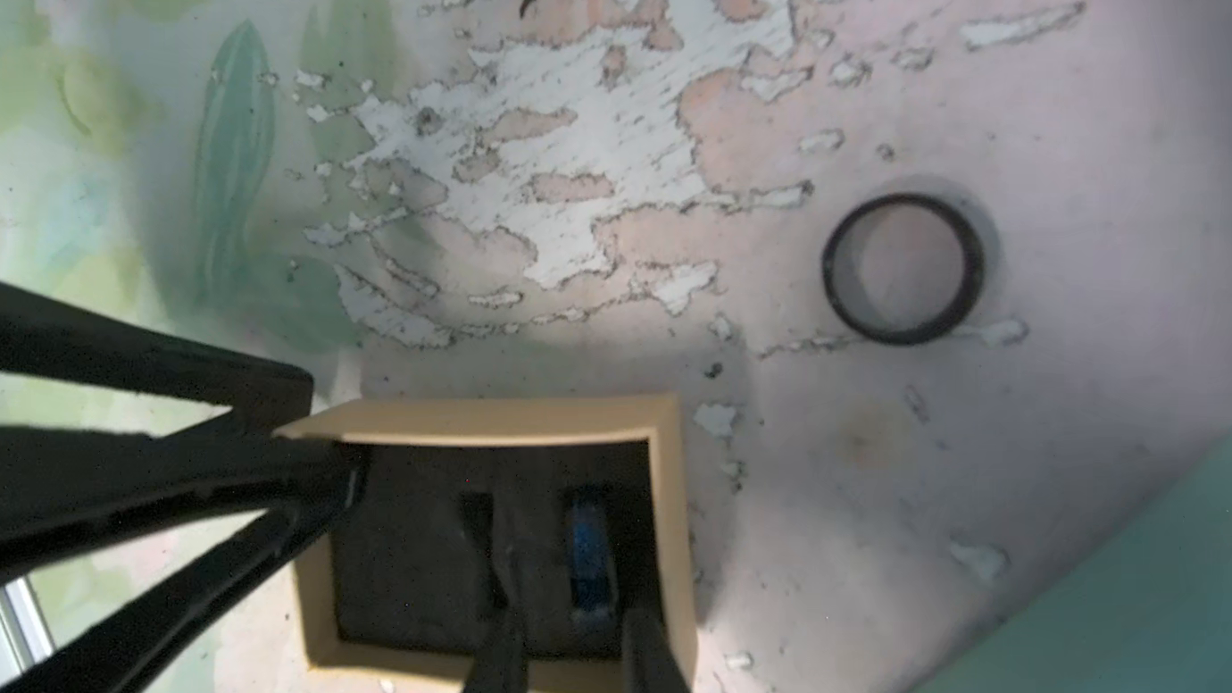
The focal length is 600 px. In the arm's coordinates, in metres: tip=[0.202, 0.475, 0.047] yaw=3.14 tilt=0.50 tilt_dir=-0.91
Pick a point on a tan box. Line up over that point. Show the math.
Tan box: pixel (670, 536)
Spot straight below the gripper: (598, 562)
Error right in the image ≈ 0.014 m
Error up in the image ≈ 0.009 m
Image right, in the arm's axes = (cos(yaw), sin(yaw)) = (cos(3.14), sin(3.14)) = (-1.000, 0.002)
Image up, in the arm's axes = (-sin(yaw), cos(yaw)) = (-0.002, -1.000)
Move = error right · image right + error up · image up = 0.014 · (-1.000, 0.002) + 0.009 · (-0.002, -1.000) = (-0.014, -0.009) m
Target = tip + move = (0.202, 0.475) + (-0.014, -0.009) = (0.188, 0.466) m
Length of the move = √((-0.014)² + (-0.009)²) = 0.017 m
Lined up to begin with (within 0.02 m)? 0.017 < 0.02, so yes
